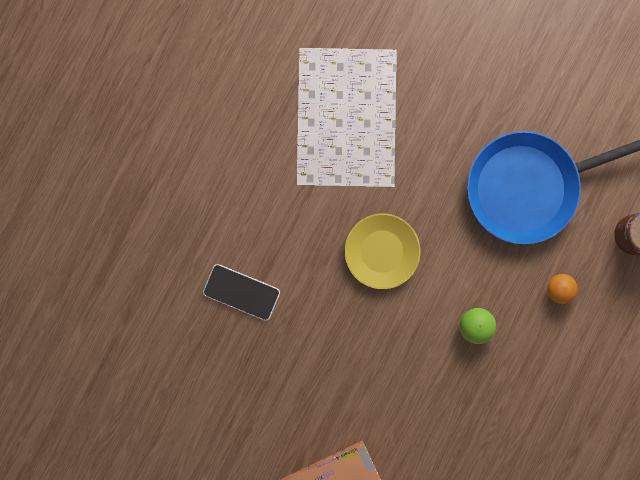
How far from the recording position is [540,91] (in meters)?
2.70

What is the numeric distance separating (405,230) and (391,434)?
0.44 m

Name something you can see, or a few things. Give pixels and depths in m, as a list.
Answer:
- plate [382, 251]: 2.682 m

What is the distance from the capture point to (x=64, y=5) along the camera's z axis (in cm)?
270.2

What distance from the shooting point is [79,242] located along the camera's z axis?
8.808ft

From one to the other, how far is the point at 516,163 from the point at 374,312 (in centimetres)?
44.3

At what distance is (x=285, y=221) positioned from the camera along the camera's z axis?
105.81 inches

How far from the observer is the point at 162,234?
8.812 feet

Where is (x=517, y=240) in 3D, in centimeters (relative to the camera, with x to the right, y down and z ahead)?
(41.9, 0.1, 264.9)

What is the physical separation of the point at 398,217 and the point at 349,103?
0.884ft

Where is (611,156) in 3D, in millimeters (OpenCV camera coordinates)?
(615, -176, 2636)

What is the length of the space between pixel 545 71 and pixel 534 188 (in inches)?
10.04

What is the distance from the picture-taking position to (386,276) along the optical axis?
2.68m

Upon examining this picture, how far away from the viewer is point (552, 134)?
269.6 cm

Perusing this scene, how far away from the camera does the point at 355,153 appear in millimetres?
2693
